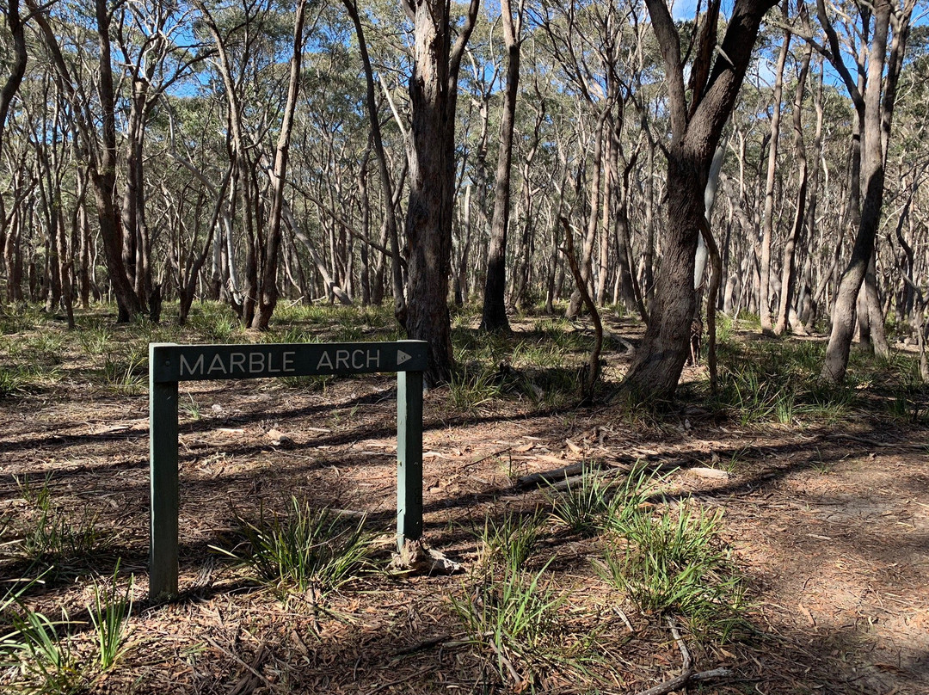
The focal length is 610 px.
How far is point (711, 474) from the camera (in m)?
4.023
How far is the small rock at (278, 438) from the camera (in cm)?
437.5
